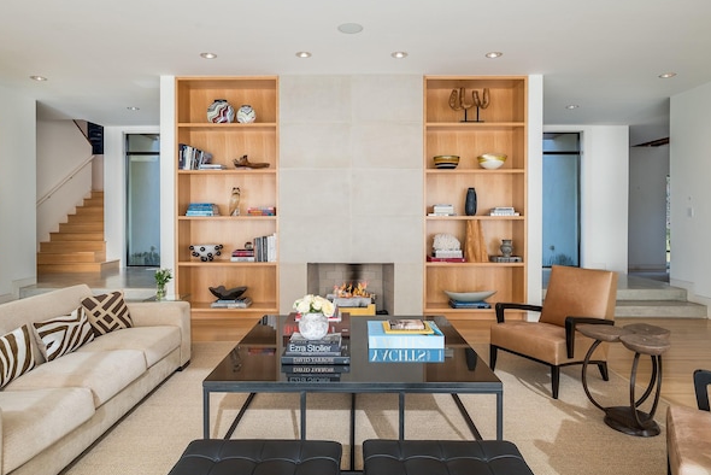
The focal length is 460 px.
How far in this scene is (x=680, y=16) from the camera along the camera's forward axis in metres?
3.48

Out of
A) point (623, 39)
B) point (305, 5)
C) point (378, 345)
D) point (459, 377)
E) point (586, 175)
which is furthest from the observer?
point (586, 175)

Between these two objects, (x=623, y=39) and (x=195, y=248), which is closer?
(x=623, y=39)

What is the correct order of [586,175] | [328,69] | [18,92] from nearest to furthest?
[328,69], [18,92], [586,175]

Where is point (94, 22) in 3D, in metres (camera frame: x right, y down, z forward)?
(-2.04, -1.68, 3.58)

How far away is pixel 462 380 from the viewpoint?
7.15ft

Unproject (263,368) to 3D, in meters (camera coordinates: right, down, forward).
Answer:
(-0.46, 0.66, 2.34)

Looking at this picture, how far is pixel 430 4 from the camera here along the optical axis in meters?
3.31

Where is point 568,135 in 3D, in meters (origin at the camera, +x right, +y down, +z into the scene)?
(3.67, -1.76, 8.02)

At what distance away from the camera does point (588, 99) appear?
234 inches

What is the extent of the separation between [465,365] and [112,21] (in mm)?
3589

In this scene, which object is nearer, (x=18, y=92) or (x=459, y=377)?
(x=459, y=377)

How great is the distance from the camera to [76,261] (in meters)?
7.71

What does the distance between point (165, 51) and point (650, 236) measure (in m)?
9.68

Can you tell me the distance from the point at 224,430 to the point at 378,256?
2.77m

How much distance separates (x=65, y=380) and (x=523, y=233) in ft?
14.6

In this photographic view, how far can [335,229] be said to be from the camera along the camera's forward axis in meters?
5.01

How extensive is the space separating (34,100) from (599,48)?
21.8 ft

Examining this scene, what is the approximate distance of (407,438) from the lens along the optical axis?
2.50 metres

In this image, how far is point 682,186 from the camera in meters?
5.86

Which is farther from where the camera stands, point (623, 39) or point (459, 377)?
point (623, 39)

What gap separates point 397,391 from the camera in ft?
6.99

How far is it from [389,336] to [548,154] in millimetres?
6635
